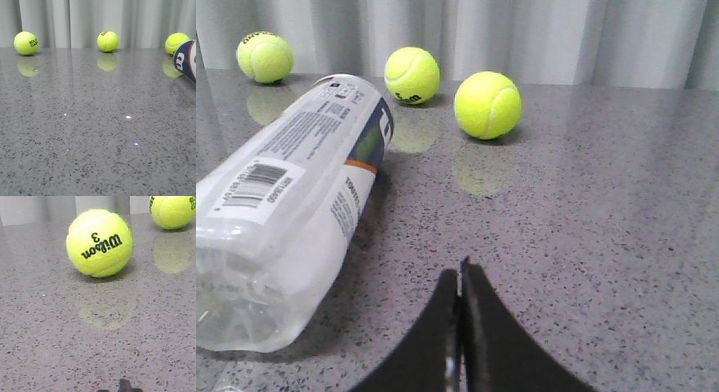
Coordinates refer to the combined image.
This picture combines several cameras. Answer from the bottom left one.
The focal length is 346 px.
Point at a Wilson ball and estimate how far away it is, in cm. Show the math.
Position in the image: (100, 242)
Endpoints: (91, 275), (107, 210)
Size in the image = sqrt((107 - 91)^2 + (275 - 210)^2) = 67 px
True size ≈ 6.5 cm
Distance = focal length * true size / size in the image = 346 * 6.5 / 67 = 33.6 cm
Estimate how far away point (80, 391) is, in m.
0.213
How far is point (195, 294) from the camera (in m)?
0.313
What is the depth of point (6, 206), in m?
0.612
